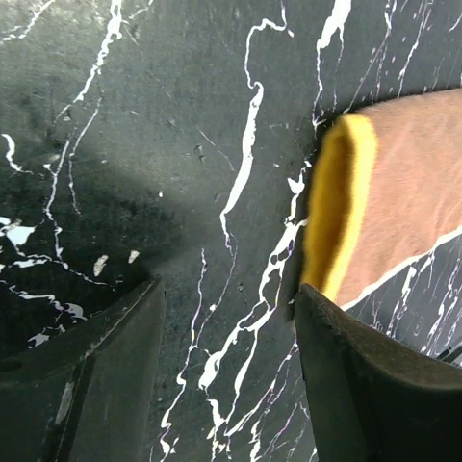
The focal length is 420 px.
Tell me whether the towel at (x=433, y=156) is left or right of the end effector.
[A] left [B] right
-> [B]
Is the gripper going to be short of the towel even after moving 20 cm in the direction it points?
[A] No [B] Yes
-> [A]
